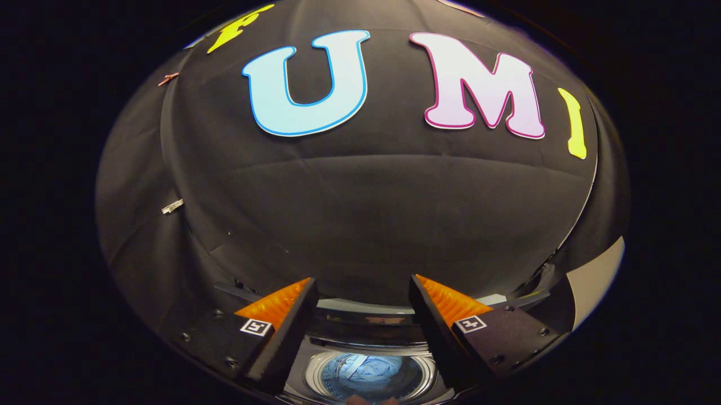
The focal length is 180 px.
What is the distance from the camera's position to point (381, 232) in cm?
50.6

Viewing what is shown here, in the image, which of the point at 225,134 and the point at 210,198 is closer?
the point at 225,134

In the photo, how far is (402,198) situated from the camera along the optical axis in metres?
0.441

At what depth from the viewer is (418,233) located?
1.632ft

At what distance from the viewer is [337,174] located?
1.381 ft

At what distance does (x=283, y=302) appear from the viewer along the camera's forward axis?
0.102m

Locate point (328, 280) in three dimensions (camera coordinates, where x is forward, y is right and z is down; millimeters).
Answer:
(685, -147, 328)

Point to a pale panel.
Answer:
(595, 275)

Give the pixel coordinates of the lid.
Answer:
(366,306)

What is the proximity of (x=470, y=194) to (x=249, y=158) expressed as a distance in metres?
0.588

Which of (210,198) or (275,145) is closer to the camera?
(275,145)

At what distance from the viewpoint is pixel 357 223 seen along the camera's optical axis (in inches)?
19.54

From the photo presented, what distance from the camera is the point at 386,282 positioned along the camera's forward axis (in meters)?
0.652

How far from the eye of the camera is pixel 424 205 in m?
0.445

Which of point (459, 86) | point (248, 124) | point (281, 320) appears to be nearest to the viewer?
point (281, 320)

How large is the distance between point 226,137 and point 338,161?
351 millimetres

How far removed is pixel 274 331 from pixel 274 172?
449 mm

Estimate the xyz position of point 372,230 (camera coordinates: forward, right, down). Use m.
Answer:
(0.507, 0.019, 0.066)

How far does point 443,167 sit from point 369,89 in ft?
0.849

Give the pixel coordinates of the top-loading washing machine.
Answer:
(369, 329)
